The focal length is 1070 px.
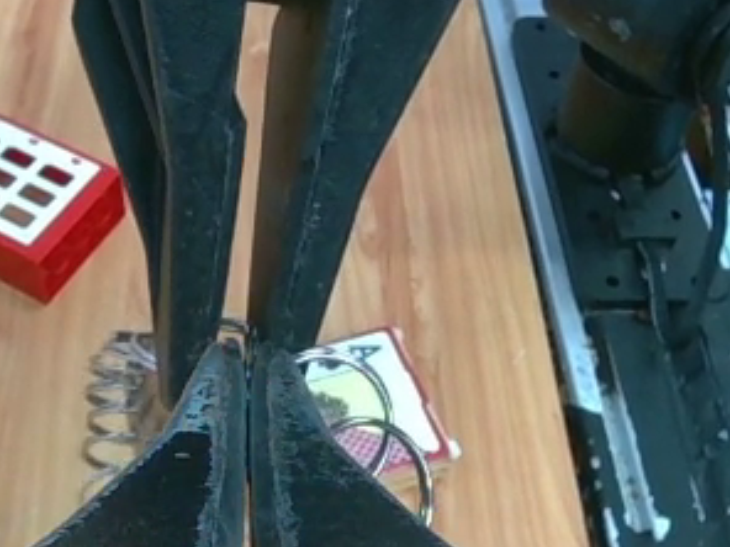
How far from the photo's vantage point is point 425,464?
422mm

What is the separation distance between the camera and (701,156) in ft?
1.885

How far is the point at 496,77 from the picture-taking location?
1.961ft

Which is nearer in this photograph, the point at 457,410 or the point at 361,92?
the point at 361,92

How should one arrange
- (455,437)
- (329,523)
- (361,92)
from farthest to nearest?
(455,437) > (361,92) > (329,523)

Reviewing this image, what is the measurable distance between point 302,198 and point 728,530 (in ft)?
1.143

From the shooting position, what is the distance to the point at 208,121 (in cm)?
14.1

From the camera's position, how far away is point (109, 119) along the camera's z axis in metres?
0.178

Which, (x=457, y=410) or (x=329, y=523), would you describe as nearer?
(x=329, y=523)

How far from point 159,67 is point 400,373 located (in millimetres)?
320

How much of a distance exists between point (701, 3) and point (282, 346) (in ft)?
1.126

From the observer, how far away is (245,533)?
90mm

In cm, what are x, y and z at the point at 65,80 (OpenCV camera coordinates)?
(-16.3, -10.5, 56.2)

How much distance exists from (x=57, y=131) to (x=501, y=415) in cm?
26.4

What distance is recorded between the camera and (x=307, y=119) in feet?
0.481

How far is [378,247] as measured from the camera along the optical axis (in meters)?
0.513

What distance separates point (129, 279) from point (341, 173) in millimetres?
354

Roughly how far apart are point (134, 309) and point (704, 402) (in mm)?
253

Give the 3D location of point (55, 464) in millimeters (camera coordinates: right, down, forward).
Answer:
(-127, 78, 426)

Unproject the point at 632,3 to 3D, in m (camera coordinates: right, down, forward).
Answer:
(0.110, -0.113, 0.453)

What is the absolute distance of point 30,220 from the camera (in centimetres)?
45.8

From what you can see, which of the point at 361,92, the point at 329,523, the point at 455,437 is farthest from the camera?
the point at 455,437
